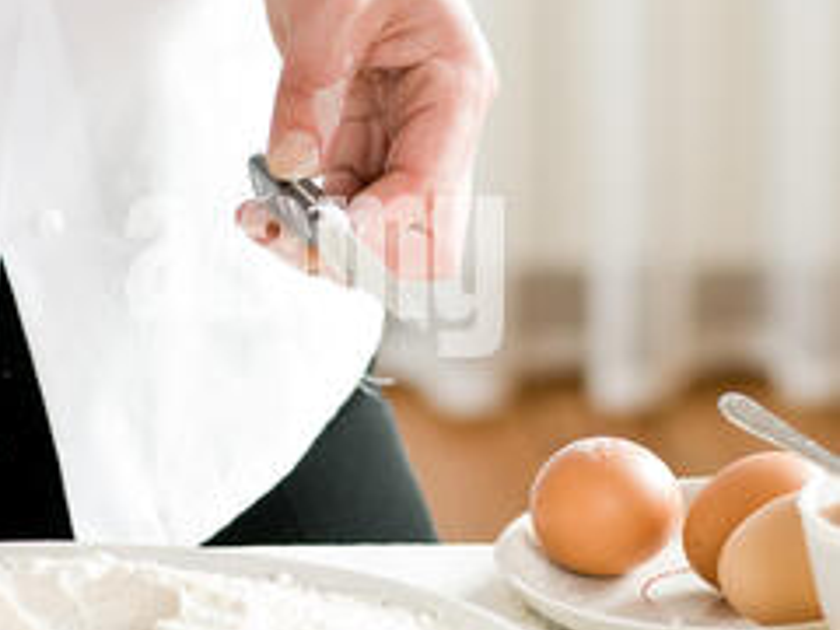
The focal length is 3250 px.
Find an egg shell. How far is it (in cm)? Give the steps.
Position in the image: (603, 505)
Opposite edges: (533, 519), (680, 495)
Span in the image = √((680 - 533)² + (519 - 495)²) = 149 px
Real span ≈ 5.1 cm
Distance = focal length · real span / span in the image = 3250 · 5.1 / 149 = 111.2 cm
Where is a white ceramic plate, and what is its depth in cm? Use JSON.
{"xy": [642, 610], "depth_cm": 109.0}
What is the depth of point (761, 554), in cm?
105.4
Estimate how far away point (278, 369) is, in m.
1.282
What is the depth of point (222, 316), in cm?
127.8
